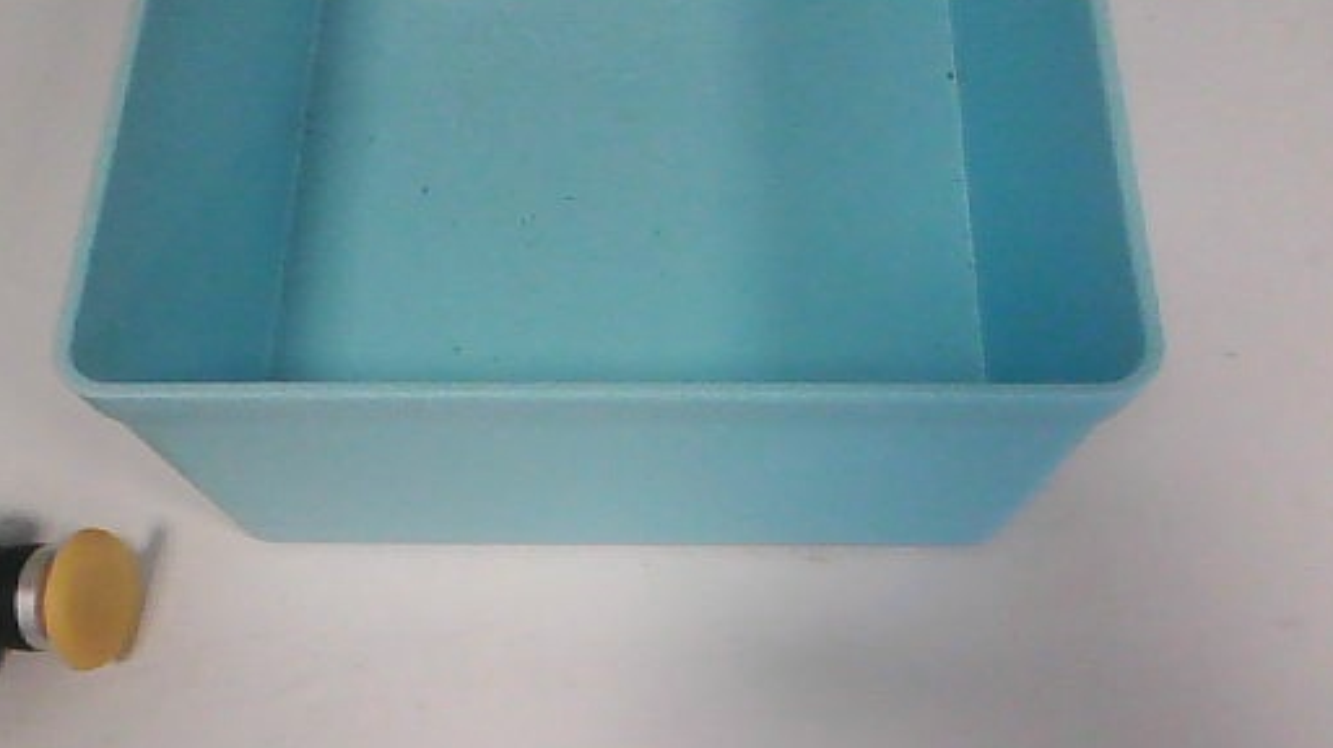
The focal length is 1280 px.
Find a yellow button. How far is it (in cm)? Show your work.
Pixel: (94, 583)
Edge pixels: (93, 531), (93, 666)
Size in the image = 666 - 531 = 135 px
Actual size: about 3.8 cm
Distance = focal length * actual size / size in the image = 1280 * 3.8 / 135 = 36.0 cm
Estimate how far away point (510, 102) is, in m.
0.440
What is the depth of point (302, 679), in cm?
37.0
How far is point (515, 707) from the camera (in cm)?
36.5
